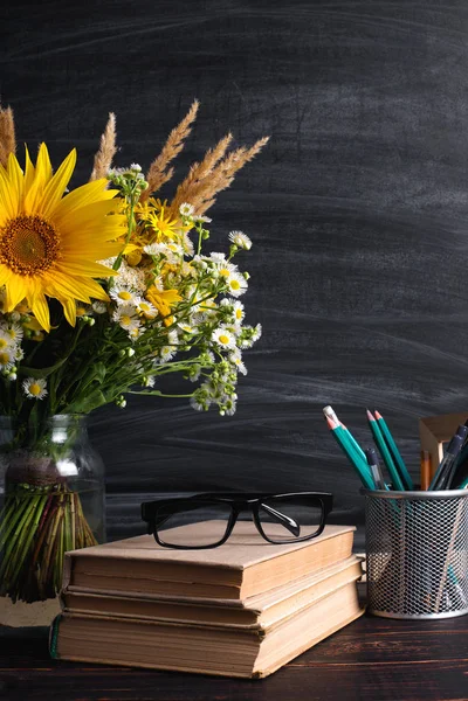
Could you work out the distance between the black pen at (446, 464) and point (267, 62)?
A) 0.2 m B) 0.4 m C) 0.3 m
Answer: B)
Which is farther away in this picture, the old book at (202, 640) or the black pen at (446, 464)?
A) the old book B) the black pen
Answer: B)
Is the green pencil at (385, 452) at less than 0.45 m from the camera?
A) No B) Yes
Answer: A)
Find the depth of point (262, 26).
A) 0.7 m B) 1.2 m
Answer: B)
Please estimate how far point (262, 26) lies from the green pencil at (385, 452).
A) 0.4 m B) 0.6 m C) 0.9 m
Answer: A)
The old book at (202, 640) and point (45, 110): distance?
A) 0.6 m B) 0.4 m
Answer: A)
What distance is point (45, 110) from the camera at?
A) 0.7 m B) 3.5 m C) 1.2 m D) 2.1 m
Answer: C)
